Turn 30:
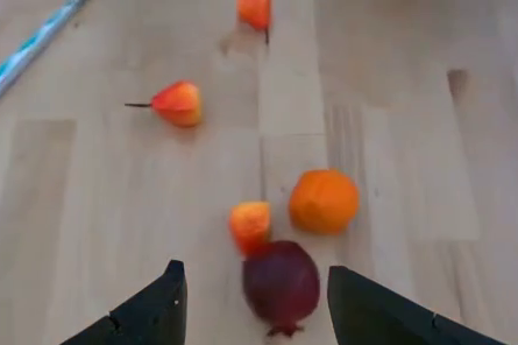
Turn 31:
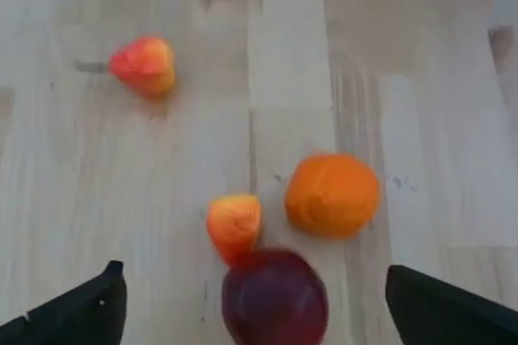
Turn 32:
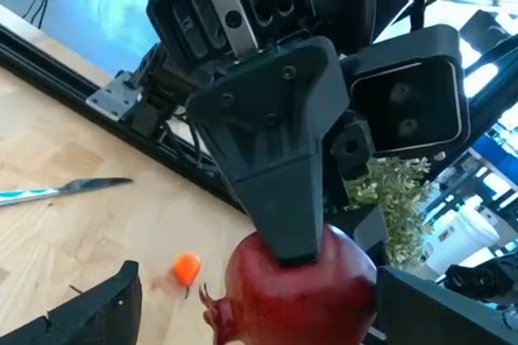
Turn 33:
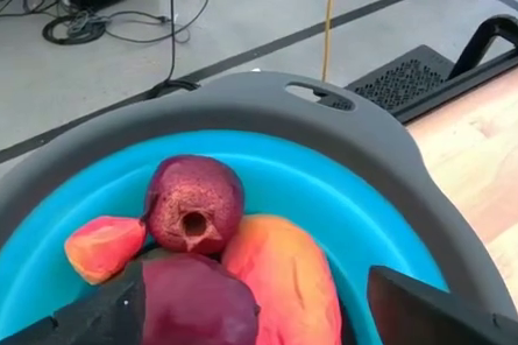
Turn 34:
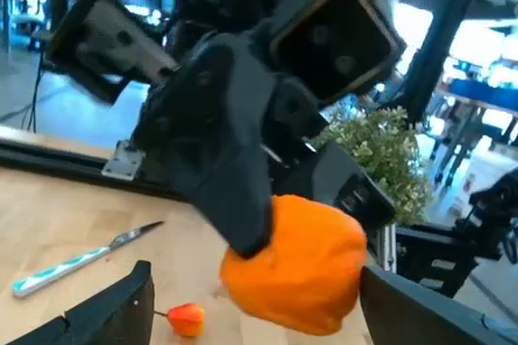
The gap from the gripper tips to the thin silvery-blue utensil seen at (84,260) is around 14 inches.
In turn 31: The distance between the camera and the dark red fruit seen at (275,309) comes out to 6 inches.
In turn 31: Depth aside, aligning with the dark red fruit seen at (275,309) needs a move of 0 inches to the right and 1 inch down.
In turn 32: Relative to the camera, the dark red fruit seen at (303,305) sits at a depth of 4 inches.
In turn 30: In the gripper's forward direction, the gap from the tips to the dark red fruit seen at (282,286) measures 3 inches.
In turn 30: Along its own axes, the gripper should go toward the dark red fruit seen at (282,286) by 1 inch to the right and 2 inches down.
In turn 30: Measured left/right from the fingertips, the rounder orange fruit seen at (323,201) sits 2 inches to the right.
